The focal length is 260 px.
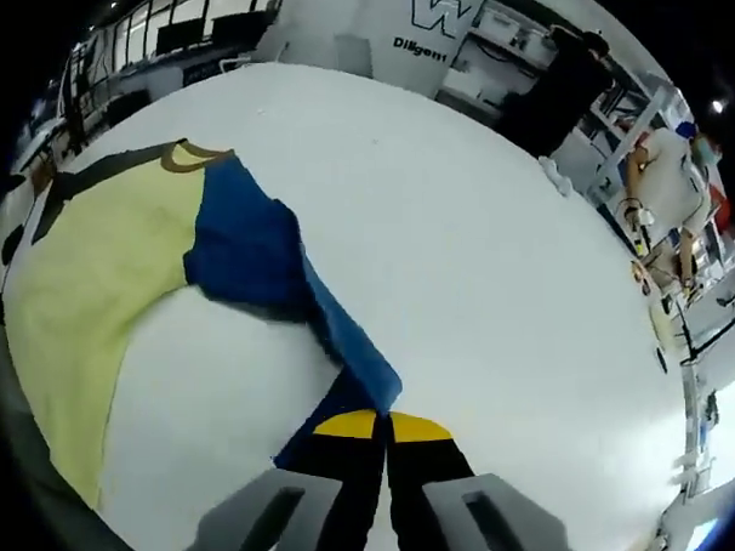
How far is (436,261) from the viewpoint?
265 millimetres

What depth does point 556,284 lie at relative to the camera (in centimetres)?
31.5

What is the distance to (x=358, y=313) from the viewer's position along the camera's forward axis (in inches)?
8.22

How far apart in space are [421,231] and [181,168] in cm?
32.9

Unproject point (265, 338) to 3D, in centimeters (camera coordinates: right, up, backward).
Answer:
(-7.7, -4.6, -17.7)

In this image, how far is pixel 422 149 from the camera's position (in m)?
0.43

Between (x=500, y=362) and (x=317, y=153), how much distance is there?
349 millimetres

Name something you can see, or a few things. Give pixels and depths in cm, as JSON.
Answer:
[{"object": "blue sleeve", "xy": [262, 250], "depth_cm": 21.2}]

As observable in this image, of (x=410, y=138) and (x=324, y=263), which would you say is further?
(x=410, y=138)

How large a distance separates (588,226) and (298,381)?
854 millimetres

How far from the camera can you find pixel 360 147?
37.1 centimetres

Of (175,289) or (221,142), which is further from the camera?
(221,142)

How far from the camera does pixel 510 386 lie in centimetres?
20.2

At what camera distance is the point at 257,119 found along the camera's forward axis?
371 mm

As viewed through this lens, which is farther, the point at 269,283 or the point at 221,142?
the point at 221,142

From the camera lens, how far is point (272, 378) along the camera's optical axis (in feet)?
0.53

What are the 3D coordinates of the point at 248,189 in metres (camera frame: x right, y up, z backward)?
(-0.133, 0.097, -0.252)

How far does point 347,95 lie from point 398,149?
0.31m
